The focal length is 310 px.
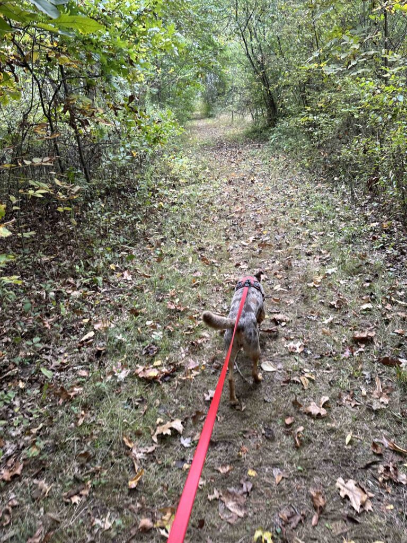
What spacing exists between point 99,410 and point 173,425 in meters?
0.80

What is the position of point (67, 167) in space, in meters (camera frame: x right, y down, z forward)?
(-3.01, -2.29, 6.94)

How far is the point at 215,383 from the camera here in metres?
3.68

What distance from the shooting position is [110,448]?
2.98 metres

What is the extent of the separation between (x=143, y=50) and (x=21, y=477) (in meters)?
7.02

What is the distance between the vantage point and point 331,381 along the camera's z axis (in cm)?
349

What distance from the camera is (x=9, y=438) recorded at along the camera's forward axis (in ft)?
9.90

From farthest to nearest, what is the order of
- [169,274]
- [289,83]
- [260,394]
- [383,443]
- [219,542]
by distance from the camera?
[289,83] > [169,274] > [260,394] > [383,443] > [219,542]

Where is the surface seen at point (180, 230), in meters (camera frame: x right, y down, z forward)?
(-0.52, -0.94, 7.32)

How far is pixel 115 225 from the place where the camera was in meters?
6.85

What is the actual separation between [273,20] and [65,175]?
14.5 meters

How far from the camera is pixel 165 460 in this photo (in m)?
2.91

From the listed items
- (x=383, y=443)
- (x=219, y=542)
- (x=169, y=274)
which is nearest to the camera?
(x=219, y=542)

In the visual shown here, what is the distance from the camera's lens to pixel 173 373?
3.80m

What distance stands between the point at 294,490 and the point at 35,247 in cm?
525

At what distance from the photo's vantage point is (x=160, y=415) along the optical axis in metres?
3.29

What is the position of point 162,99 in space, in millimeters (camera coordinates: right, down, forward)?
(-2494, -10581, 19328)

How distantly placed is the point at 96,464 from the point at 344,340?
122 inches

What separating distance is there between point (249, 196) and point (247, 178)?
2175 millimetres

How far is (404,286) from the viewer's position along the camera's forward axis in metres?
4.58

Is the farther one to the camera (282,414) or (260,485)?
(282,414)

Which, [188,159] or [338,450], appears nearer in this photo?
[338,450]

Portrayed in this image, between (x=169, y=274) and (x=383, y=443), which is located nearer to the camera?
(x=383, y=443)
